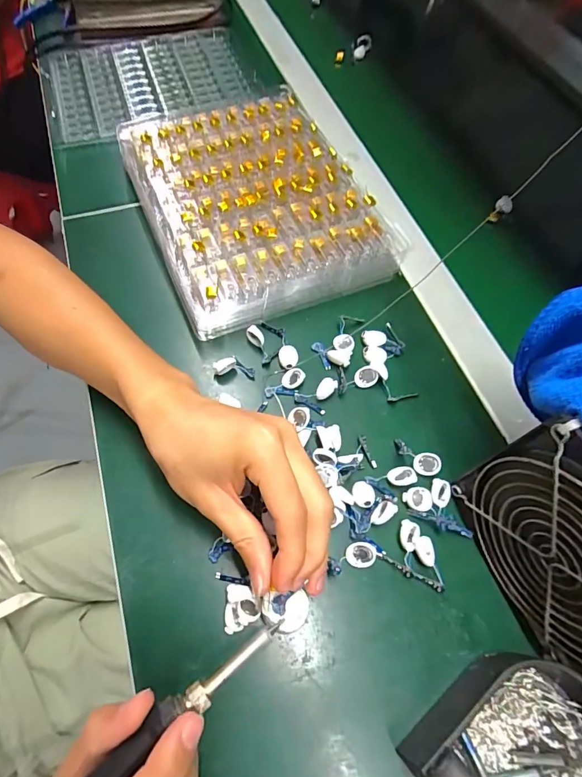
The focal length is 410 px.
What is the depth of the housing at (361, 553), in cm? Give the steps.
Edge pixels: (344, 554), (379, 554)
True span ~ 2.3 cm
Apparent span = 379 - 344 = 35 px
Distance from the camera = focal length * true span / apparent span = 410 * 2.3 / 35 = 26.9 cm
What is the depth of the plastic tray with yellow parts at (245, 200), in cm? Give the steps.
Edge pixels: (167, 270), (376, 201)
True span ~ 21.1 cm
Apparent span = sqrt((376 - 167)**2 + (270 - 201)**2) = 220 px
Distance from the camera = focal length * true span / apparent span = 410 * 21.1 / 220 = 39.3 cm
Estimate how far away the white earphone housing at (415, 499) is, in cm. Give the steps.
Edge pixels: (402, 499), (432, 499)
True span ~ 2.1 cm
Apparent span = 432 - 402 = 30 px
Distance from the camera = focal length * true span / apparent span = 410 * 2.1 / 30 = 28.7 cm
